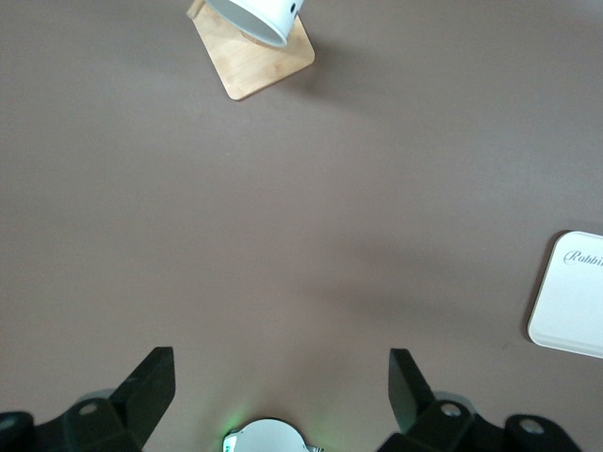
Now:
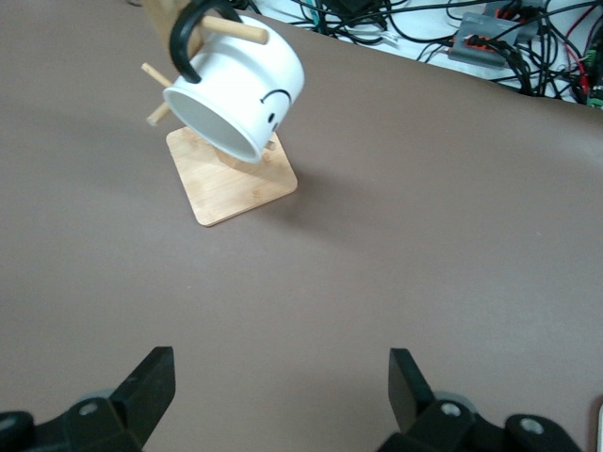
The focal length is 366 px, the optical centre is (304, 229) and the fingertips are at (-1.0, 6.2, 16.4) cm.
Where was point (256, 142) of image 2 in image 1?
[281, 30]
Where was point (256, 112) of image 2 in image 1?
[280, 5]
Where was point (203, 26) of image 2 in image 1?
out of view
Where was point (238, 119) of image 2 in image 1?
[266, 15]
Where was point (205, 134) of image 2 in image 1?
[233, 21]
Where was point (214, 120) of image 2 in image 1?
[243, 11]
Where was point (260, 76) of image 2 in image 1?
out of view
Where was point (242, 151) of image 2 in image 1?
[268, 37]
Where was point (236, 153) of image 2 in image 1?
[263, 38]
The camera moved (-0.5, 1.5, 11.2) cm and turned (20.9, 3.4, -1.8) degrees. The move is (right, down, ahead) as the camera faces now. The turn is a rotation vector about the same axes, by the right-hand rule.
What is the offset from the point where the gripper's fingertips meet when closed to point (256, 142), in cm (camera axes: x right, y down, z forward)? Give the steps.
In image 1: (281, 30)
Lens distortion: small
Without the rotation = (281, 30) rotated by (-20.9, -3.4, 1.8) degrees = (266, 179)
Parallax in y = 179 − 142 = 37 px
Pixels from centre = 179 − 229 = -50 px
Depth = (focal length × move down − pixels from centre × move ahead) ÷ parallax = (366 × 1.5 − (-50) × 11.2) ÷ 37 = (549 − (-560)) ÷ 37 = 1109 ÷ 37 = 30.0 cm
Right of the camera = (x − centre x) × depth ÷ focal length = (256 − 304) × 30.0 ÷ 366 = -3.9 cm
Down from the camera = (y − centre y) × depth ÷ focal length = (142 − 229) × 30.0 ÷ 366 = -7.1 cm
Offset = (right, down, depth) − fingertips = (-3.9, -7.1, 30.0) − (-1.0, 6.2, 16.4) = (-2.9, -13.3, 13.6) cm
Between the fingers? no
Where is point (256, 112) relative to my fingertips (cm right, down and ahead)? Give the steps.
In image 1: (280, 5)
Lens distortion: small
Without the rotation = (280, 5) rotated by (-20.9, -3.4, 1.8) degrees = (267, 159)
Parallax in y = 159 − 112 = 47 px
Pixels from centre = 159 − 229 = -70 px
Depth = (focal length × move down − pixels from centre × move ahead) ÷ parallax = (366 × 1.5 − (-70) × 11.2) ÷ 47 = (549 − (-784)) ÷ 47 = 1333 ÷ 47 = 28.4 cm
Right of the camera = (x − centre x) × depth ÷ focal length = (256 − 304) × 28.4 ÷ 366 = -3.7 cm
Down from the camera = (y − centre y) × depth ÷ focal length = (112 − 229) × 28.4 ÷ 366 = -9.1 cm
Offset = (right, down, depth) − fingertips = (-3.7, -9.1, 28.4) − (-1.0, 6.2, 16.4) = (-2.7, -15.3, 12.0) cm
Between the fingers? no
